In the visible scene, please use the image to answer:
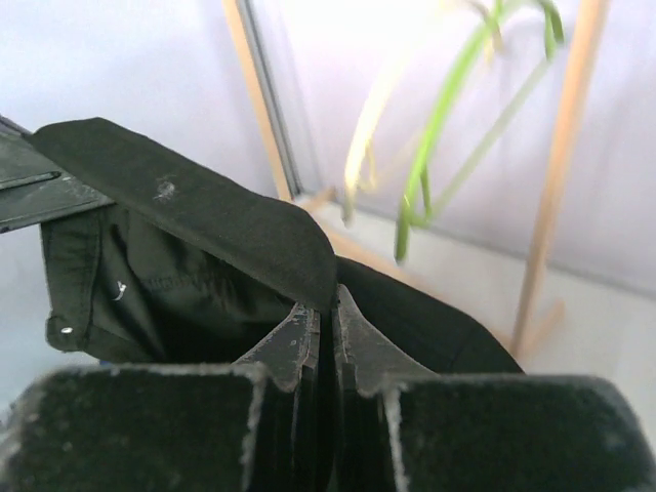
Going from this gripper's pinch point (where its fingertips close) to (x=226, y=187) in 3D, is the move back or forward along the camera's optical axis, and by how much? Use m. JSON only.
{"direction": "forward", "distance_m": 0.022}

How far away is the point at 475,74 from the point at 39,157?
0.61m

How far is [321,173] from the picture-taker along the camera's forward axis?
1.01 m

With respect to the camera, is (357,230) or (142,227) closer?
(142,227)

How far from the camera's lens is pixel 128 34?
69.8cm

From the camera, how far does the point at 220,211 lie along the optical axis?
0.515ft

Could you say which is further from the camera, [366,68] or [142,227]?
[366,68]

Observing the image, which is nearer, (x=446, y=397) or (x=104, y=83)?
(x=446, y=397)

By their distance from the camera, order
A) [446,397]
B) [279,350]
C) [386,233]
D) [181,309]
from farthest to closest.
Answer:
[386,233] → [181,309] → [279,350] → [446,397]

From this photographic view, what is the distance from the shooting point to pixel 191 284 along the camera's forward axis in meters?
0.23

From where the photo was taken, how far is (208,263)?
226mm

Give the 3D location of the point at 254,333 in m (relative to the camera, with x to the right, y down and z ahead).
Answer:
(-0.042, 0.048, 0.221)

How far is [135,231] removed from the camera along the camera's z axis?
0.24 metres

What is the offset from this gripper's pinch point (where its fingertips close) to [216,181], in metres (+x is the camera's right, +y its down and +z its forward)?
(-0.048, -0.045, 0.024)

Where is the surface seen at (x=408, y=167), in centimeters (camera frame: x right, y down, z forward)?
(16.0, -16.3, 83.2)

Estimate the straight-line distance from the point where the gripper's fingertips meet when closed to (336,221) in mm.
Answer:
851

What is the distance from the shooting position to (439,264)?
2.698 ft

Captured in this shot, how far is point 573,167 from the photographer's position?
0.63m

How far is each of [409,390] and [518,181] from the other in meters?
0.76

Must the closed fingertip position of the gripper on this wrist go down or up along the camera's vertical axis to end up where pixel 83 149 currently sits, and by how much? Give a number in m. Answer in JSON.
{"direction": "up", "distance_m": 0.065}

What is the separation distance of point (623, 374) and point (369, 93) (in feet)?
2.07

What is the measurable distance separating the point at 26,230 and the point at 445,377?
0.81m

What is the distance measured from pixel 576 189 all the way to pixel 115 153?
2.242 ft

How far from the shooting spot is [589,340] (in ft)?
2.08

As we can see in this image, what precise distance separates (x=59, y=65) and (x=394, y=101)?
1.862ft

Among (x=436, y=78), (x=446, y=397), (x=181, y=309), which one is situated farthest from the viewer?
(x=436, y=78)

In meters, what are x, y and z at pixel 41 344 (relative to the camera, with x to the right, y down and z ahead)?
(-0.536, 0.183, 0.733)
